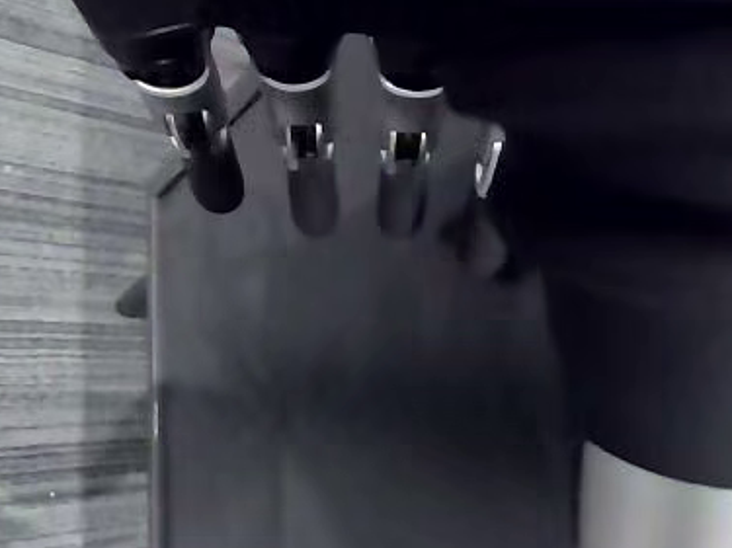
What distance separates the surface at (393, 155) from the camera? 156mm
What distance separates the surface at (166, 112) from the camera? 140mm
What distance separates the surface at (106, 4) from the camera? 94mm
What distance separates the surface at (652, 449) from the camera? 63mm
